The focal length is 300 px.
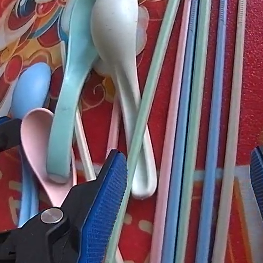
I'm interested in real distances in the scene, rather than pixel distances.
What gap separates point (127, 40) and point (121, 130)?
0.192 ft

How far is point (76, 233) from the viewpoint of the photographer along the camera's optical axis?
3.15 inches

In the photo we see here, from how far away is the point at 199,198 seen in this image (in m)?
0.169

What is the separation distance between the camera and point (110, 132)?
0.205m

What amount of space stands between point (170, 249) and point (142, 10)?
167 millimetres

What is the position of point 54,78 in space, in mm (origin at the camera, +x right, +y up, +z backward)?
(-63, 41, -238)

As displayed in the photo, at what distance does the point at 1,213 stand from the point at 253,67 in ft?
0.758

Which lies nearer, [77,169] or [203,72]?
[203,72]

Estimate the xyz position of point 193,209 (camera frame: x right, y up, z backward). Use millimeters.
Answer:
(34, -46, -170)

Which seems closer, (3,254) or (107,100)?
(3,254)

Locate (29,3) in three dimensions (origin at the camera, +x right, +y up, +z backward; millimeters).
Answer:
(-109, 124, -276)

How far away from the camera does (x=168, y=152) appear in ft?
0.587

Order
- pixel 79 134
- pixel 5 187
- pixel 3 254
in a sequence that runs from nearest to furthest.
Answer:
pixel 3 254
pixel 79 134
pixel 5 187

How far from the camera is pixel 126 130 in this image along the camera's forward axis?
0.630 ft

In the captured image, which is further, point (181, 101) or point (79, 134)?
point (79, 134)

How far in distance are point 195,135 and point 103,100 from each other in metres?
0.073

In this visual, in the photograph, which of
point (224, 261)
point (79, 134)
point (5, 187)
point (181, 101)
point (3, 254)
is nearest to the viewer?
point (3, 254)

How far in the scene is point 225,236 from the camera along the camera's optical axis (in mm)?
157

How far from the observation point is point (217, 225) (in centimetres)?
15.9

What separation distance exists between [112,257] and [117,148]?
0.073m

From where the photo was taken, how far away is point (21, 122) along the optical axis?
0.725ft

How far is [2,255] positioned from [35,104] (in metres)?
0.168

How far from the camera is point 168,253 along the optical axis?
0.553 feet
